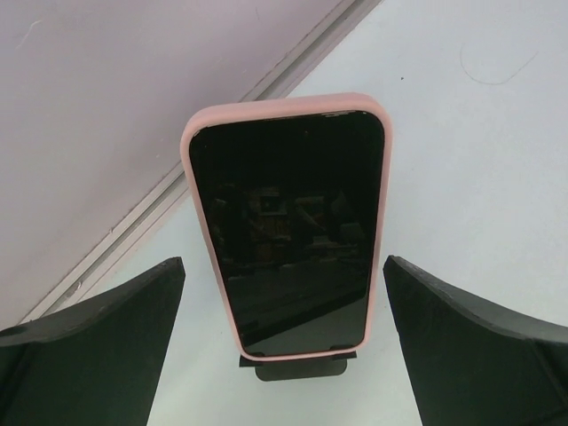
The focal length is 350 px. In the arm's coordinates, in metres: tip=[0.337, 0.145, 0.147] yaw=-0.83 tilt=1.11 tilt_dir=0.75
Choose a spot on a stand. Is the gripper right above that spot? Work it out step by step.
Stand: at (311, 366)
Where the gripper would land: (282, 257)
Gap right in the picture ≈ 0.015 m
Gap up in the picture ≈ -0.068 m
Picture right, in the arm's axes = (cos(yaw), sin(yaw)) = (cos(-0.83), sin(-0.83)) = (0.675, -0.738)
Picture up, in the arm's axes = (-sin(yaw), cos(yaw)) = (0.738, 0.675)
Move = gap right · picture right + gap up · picture up = 0.015 · (0.675, -0.738) + (-0.068) · (0.738, 0.675) = (-0.040, -0.057) m
New position = tip + move = (0.337, 0.145) + (-0.040, -0.057) = (0.297, 0.088) m
Length of the move = √((-0.040)² + (-0.057)²) = 0.070 m
Lined up (within 0.02 m)? 0.070 ≥ 0.02, so no
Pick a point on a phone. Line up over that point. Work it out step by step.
Phone: at (287, 175)
Where the gripper would land: (282, 257)
Gap right in the picture ≈ 0.004 m
Gap up in the picture ≈ 0.026 m
Picture right, in the arm's axes = (cos(yaw), sin(yaw)) = (cos(-0.83), sin(-0.83)) = (0.675, -0.738)
Picture up, in the arm's axes = (-sin(yaw), cos(yaw)) = (0.738, 0.675)
Move = gap right · picture right + gap up · picture up = 0.004 · (0.675, -0.738) + 0.026 · (0.738, 0.675) = (0.022, 0.015) m
New position = tip + move = (0.337, 0.145) + (0.022, 0.015) = (0.359, 0.160) m
Length of the move = √(0.022² + 0.015²) = 0.027 m
Lined up to begin with (within 0.02 m)? 0.027 ≥ 0.02, so no
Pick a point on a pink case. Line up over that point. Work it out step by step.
Pink case: at (293, 106)
Where the gripper would land: (282, 257)
Gap right in the picture ≈ 0.007 m
Gap up in the picture ≈ 0.043 m
Picture right, in the arm's axes = (cos(yaw), sin(yaw)) = (cos(-0.83), sin(-0.83)) = (0.675, -0.738)
Picture up, in the arm's axes = (-sin(yaw), cos(yaw)) = (0.738, 0.675)
Move = gap right · picture right + gap up · picture up = 0.007 · (0.675, -0.738) + 0.043 · (0.738, 0.675) = (0.036, 0.024) m
New position = tip + move = (0.337, 0.145) + (0.036, 0.024) = (0.373, 0.169) m
Length of the move = √(0.036² + 0.024²) = 0.043 m
Lined up to begin with (within 0.02 m)? 0.043 ≥ 0.02, so no
